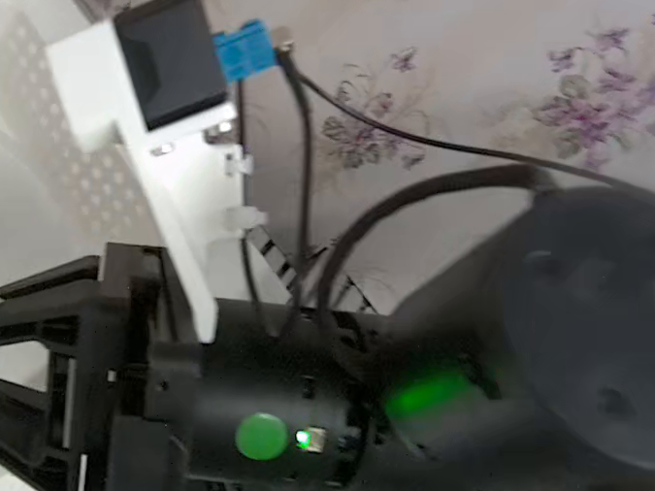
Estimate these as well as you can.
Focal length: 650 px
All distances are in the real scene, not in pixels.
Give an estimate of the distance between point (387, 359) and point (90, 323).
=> 3.4 inches
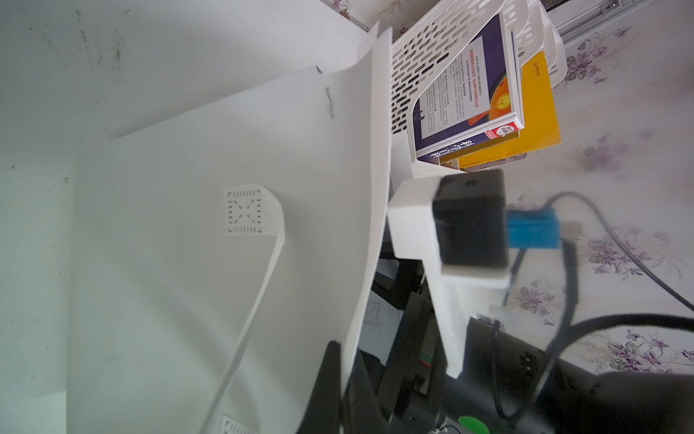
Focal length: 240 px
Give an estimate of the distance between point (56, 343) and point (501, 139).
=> 24.6 inches
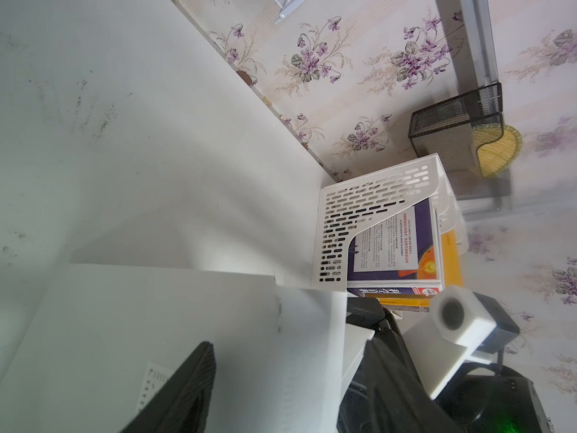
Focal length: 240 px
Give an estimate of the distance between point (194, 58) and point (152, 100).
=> 4.9 inches
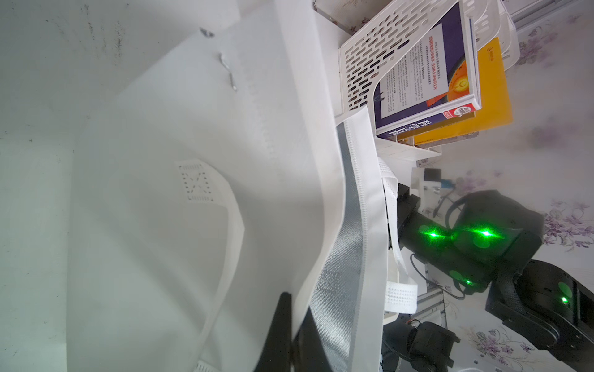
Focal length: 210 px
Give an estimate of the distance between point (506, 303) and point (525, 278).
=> 1.4 inches
